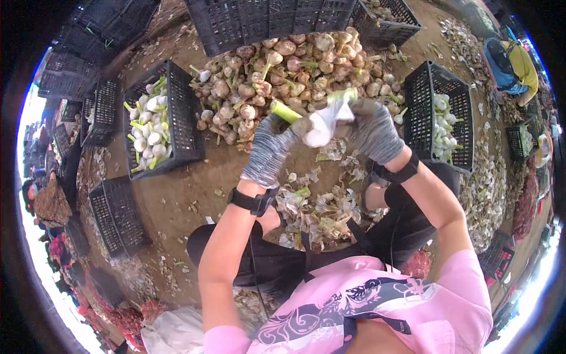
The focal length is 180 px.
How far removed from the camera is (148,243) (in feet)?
2.819

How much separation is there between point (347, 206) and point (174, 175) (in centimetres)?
81.2

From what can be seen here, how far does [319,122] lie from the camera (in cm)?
26.2

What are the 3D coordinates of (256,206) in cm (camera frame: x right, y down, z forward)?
(-5.5, 4.0, 28.5)

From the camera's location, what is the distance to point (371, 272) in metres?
0.300

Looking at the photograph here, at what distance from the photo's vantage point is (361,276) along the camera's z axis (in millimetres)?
294

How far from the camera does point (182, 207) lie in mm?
774

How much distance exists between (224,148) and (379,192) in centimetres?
67.9

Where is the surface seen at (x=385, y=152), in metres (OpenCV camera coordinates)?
(0.147, -0.044, 0.251)

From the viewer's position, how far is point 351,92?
10.30 inches

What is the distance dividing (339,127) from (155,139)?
0.647 metres

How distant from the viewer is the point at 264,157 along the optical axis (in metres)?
0.255

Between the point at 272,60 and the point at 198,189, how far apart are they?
0.624 meters

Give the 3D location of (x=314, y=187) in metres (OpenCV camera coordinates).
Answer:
(0.097, 0.025, 0.752)

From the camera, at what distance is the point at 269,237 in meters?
0.741

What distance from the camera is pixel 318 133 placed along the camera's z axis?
26.2 cm
